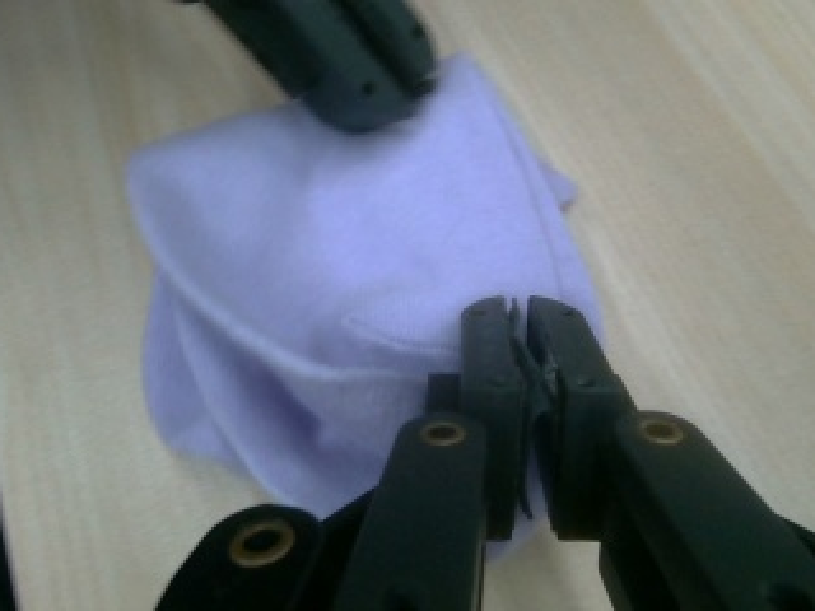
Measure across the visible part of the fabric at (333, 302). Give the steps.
True size ≈ 9.6 cm
Opposite edges: (145, 354), (572, 237)
Size in the image = √((572 - 145)² + (354 - 237)²) = 443 px
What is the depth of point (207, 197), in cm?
10.4
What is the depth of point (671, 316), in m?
0.125
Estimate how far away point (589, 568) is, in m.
0.110
